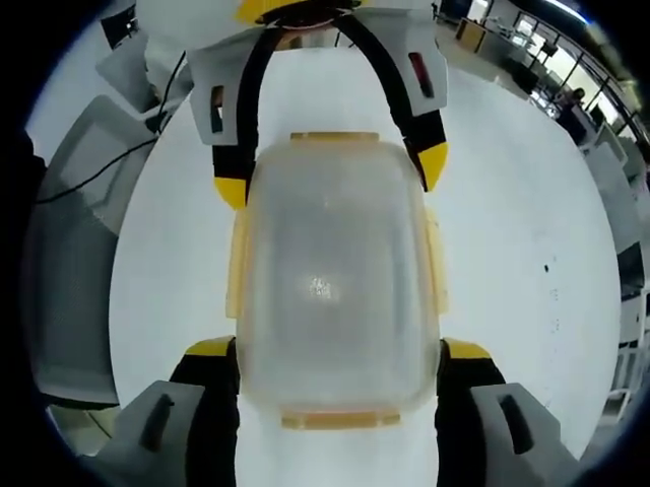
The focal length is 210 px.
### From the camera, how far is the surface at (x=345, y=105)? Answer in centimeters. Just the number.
24.9

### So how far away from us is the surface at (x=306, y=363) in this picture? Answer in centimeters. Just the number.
12.6

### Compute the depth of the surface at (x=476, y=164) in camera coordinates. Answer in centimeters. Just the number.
22.3

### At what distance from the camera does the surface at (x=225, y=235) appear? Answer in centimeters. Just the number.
18.9

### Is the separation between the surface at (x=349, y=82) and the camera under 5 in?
No

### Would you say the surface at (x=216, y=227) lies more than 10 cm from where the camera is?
Yes

